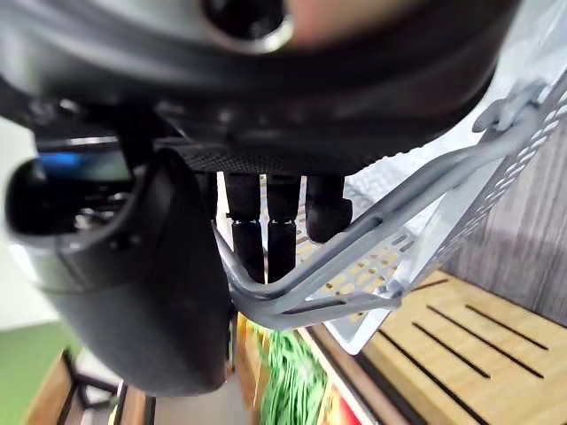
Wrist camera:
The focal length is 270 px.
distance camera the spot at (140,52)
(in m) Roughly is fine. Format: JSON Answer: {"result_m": 0.04}
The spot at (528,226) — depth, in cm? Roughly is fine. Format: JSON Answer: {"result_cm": 66}
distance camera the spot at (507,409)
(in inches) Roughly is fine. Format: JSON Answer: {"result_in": 16}
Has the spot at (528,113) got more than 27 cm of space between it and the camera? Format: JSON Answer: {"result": false}
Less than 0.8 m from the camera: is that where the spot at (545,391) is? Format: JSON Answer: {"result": true}
